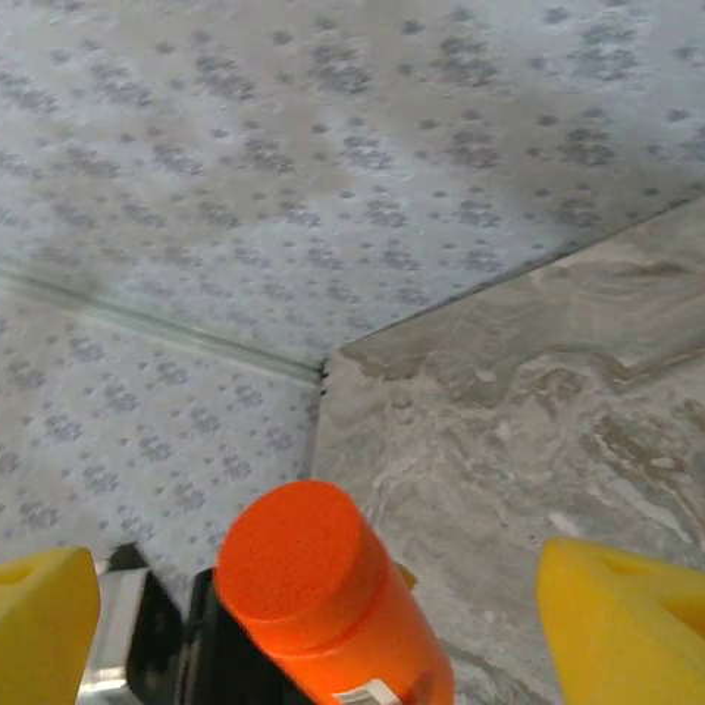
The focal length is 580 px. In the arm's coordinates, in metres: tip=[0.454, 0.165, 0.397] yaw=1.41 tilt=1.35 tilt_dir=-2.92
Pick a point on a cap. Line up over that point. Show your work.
Cap: pixel (300, 566)
Where the gripper would land: right of the picture
Gap right in the picture ~ -0.069 m
Gap up in the picture ~ 0.027 m
Picture right, in the arm's axes = (cos(yaw), sin(yaw)) = (cos(1.41), sin(1.41)) = (0.160, 0.987)
Picture up, in the arm's axes = (-sin(yaw), cos(yaw)) = (-0.987, 0.160)
Move = gap right * picture right + gap up * picture up = -0.069 * (0.160, 0.987) + 0.027 * (-0.987, 0.160) = (-0.038, -0.064) m
New position = tip + move = (0.454, 0.165) + (-0.038, -0.064) = (0.416, 0.101) m
Length of the move = sqrt((-0.038)**2 + (-0.064)**2) = 0.074 m
Lined up already (within 0.02 m)? 0.074 >= 0.02, so no
